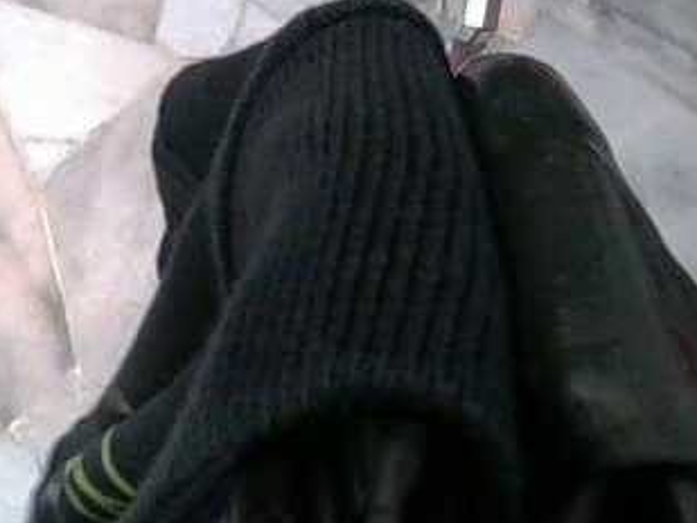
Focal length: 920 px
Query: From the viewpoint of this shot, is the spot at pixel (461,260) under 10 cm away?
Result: Yes
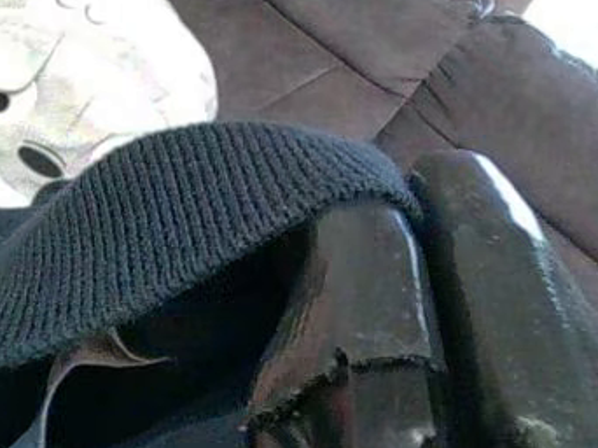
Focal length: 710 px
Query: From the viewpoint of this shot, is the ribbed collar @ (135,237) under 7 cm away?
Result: No
